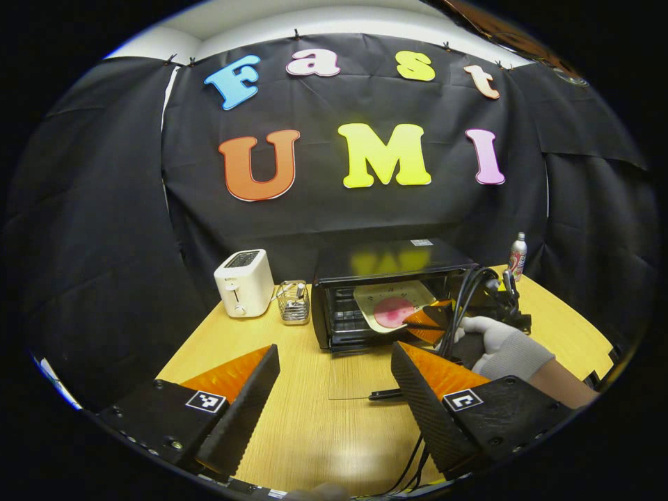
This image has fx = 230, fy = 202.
How far are the spot at [330, 138] and the wooden table at [313, 418] from each other? -> 0.934 m
Quick one: the spot at [330, 138] or the wooden table at [313, 418], which is farther out from the camera? -> The spot at [330, 138]
Which one is farther, camera-wise: the spot at [197, 342] or the spot at [308, 124]? -> The spot at [308, 124]
How far is the spot at [312, 163] from where the picture was taken? -> 0.767 m
So how far away from us is the spot at [456, 220] in this picture? -> 0.813 m
Taking depth into account, what's the distance between the spot at [456, 220] and the spot at [197, 342]? -> 1.018 m
Please report the distance between the lens and the spot at [353, 169]. -> 0.783 m
